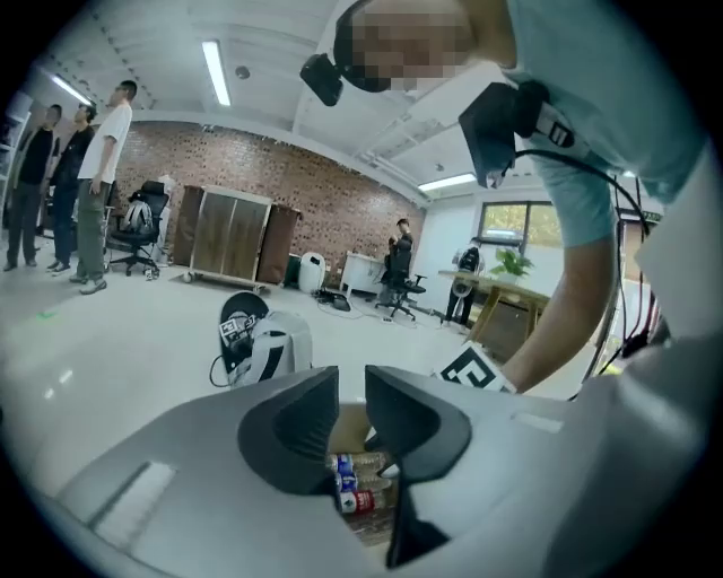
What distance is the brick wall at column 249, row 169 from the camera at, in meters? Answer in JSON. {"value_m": 2.315}
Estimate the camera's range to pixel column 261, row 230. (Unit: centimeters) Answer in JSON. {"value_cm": 163.8}
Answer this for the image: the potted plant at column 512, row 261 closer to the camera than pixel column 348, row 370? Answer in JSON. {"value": true}
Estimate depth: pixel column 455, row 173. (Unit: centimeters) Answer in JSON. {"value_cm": 283.0}
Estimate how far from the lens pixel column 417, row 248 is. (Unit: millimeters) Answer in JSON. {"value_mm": 4317}
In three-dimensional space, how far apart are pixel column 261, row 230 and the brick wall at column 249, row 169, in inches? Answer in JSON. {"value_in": 71.1}
